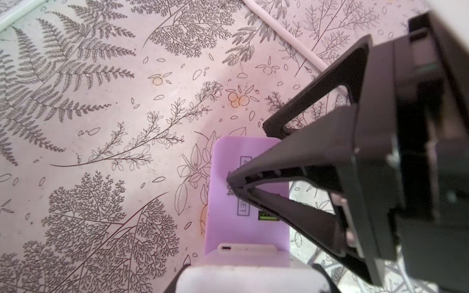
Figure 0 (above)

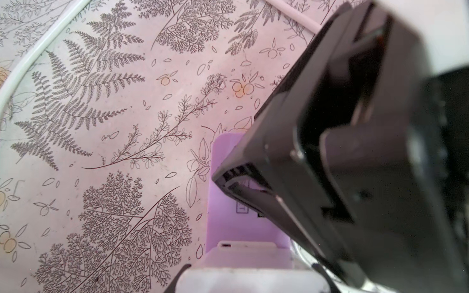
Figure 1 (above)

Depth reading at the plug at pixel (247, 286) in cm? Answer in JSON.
{"estimate_cm": 6.6}
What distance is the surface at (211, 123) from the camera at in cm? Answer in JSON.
{"estimate_cm": 17.2}
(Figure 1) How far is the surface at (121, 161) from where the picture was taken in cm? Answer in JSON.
{"estimate_cm": 17.5}
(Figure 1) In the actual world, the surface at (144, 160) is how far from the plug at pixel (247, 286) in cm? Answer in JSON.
{"estimate_cm": 13.3}
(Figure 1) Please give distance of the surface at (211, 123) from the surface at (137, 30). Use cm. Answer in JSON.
{"estimate_cm": 11.3}
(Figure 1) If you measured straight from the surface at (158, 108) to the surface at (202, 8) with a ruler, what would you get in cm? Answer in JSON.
{"estimate_cm": 9.6}
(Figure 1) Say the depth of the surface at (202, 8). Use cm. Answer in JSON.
{"estimate_cm": 20.2}
